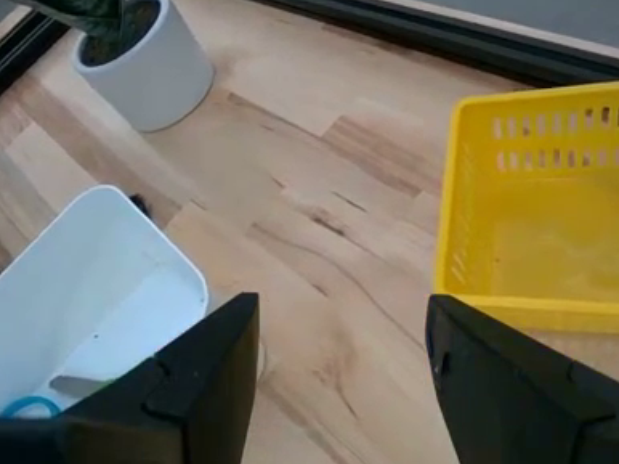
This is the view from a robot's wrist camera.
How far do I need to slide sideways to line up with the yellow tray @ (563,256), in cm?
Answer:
Right 12.6 centimetres
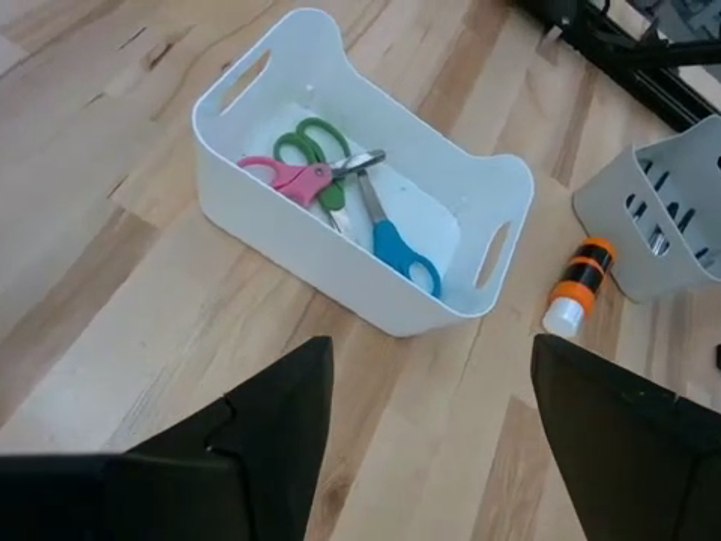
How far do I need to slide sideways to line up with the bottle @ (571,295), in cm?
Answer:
Right 12.9 centimetres
